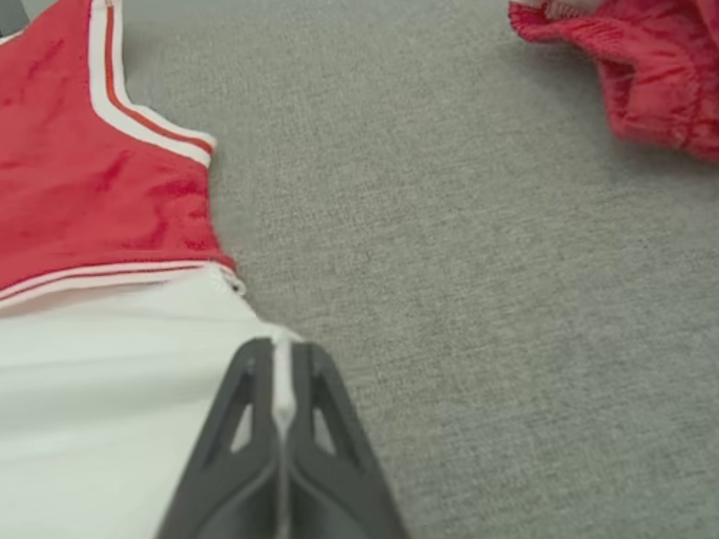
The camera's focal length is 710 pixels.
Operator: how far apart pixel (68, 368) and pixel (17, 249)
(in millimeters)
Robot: about 72 mm
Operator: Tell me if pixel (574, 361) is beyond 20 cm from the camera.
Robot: nope
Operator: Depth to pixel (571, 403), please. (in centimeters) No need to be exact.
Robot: about 16 cm
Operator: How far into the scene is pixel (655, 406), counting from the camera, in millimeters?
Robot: about 163 mm
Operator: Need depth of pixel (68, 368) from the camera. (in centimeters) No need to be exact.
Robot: about 15 cm
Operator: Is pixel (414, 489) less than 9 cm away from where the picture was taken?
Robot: nope
